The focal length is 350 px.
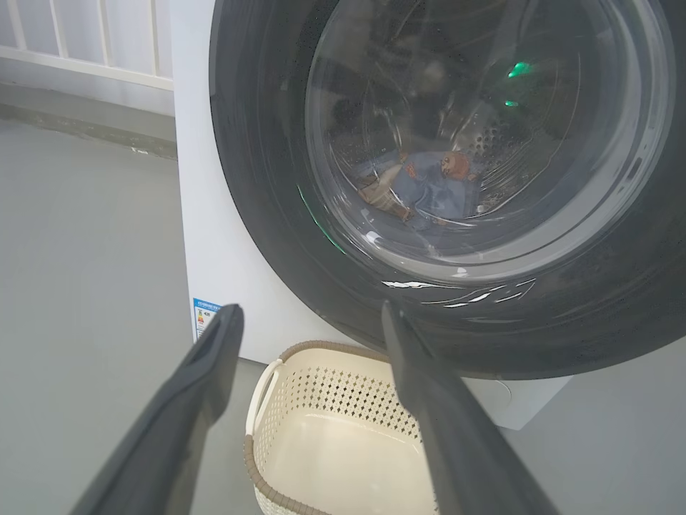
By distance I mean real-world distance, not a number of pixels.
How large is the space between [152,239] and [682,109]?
864 millimetres

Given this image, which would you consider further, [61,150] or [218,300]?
[61,150]

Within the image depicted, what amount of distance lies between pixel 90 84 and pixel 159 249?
0.76m

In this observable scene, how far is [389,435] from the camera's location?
55.3 cm

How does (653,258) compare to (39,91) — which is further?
(39,91)

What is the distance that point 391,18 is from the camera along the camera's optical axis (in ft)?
1.10

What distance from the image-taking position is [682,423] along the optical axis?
0.69 metres

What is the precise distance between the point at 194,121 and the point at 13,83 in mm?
1325

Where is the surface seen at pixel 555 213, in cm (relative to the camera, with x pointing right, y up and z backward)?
(22.7, 4.7, -38.0)

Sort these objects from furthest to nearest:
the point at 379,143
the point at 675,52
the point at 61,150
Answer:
the point at 61,150, the point at 379,143, the point at 675,52

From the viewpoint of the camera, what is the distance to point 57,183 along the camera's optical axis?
0.85 meters

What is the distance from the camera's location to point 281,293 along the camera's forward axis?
0.49 m

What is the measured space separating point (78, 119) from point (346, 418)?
1144 mm

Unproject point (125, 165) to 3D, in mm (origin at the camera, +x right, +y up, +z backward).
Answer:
(-626, 265, -959)

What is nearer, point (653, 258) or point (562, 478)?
point (653, 258)

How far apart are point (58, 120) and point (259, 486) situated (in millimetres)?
1232

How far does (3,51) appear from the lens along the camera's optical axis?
3.243 ft

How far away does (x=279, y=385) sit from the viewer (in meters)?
0.47

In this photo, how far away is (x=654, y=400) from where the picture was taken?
2.372 ft

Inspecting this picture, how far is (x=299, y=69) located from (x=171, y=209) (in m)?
0.65

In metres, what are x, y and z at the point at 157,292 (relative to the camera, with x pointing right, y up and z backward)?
(-0.369, -0.072, -0.677)

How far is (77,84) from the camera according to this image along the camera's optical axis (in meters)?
1.07

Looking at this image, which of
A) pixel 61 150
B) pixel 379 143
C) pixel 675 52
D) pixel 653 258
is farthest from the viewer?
pixel 61 150
